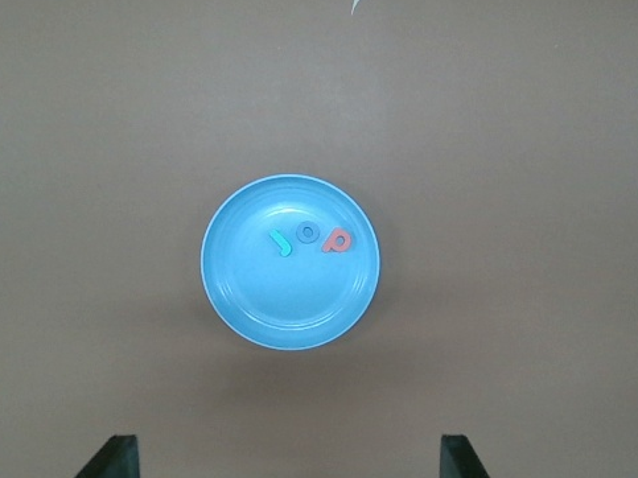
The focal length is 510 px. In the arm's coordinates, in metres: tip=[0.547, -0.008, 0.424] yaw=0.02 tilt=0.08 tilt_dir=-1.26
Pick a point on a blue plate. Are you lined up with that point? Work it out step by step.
Blue plate: pixel (291, 263)
Spot straight below the gripper: (306, 247)
Error right in the image ≈ -0.017 m
Error up in the image ≈ -0.017 m
Image right, in the arm's axes = (cos(yaw), sin(yaw)) = (cos(0.02), sin(0.02)) = (1.000, 0.020)
Image up, in the arm's axes = (-sin(yaw), cos(yaw)) = (-0.020, 1.000)
Move = error right × image right + error up × image up = -0.017 × (1.000, 0.020) + (-0.017) × (-0.020, 1.000) = (-0.017, -0.017) m
New position = tip + move = (0.547, -0.008) + (-0.017, -0.017) = (0.530, -0.025) m
Length of the move = √((-0.017)² + (-0.017)²) = 0.024 m
Lined up (within 0.02 m)? 0.024 ≥ 0.02, so no
